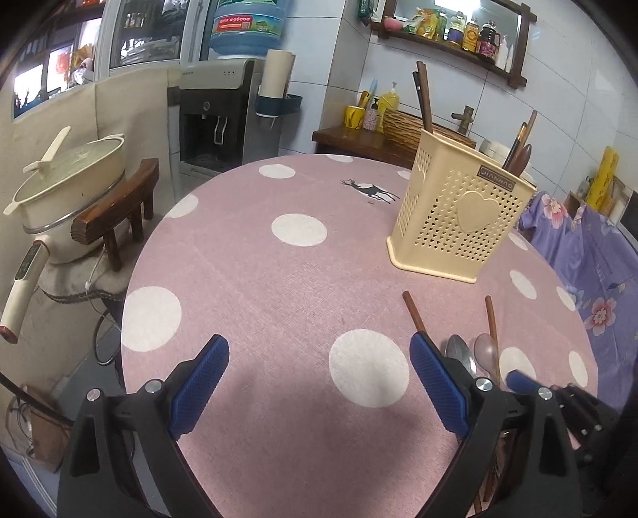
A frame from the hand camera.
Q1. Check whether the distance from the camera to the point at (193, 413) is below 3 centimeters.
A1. no

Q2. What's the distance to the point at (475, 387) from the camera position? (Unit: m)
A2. 0.065

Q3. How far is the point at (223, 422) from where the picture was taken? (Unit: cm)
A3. 13.0

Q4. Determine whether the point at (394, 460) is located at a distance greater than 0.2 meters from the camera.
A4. no

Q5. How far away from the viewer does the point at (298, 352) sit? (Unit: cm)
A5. 18.2

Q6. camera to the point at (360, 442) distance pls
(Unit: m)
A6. 0.135

